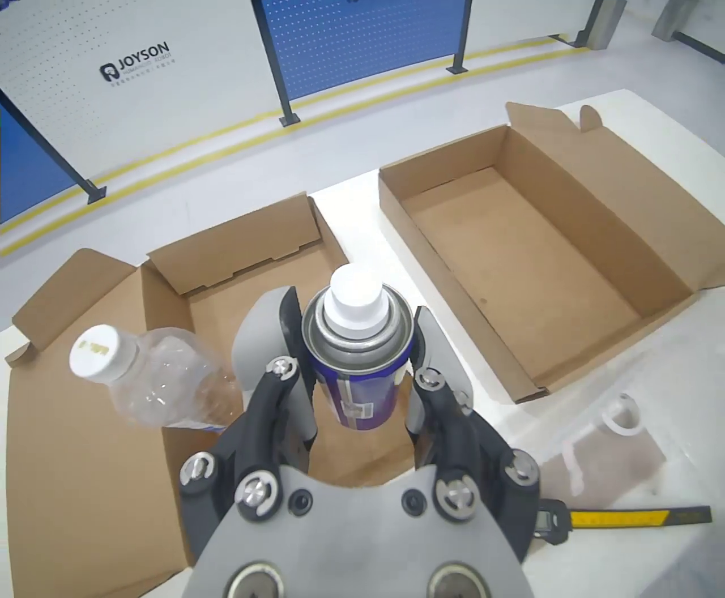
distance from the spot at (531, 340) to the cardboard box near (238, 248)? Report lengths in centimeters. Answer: Approx. 37.1cm
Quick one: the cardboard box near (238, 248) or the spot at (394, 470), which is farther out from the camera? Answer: The cardboard box near (238, 248)
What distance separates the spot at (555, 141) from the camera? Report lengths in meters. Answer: Approx. 0.375m
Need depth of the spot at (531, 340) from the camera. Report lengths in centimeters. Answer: Approx. 30.5cm
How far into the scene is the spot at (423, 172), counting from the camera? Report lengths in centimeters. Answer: Approx. 38.3cm
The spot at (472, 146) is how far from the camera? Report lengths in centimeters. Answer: Approx. 38.0cm
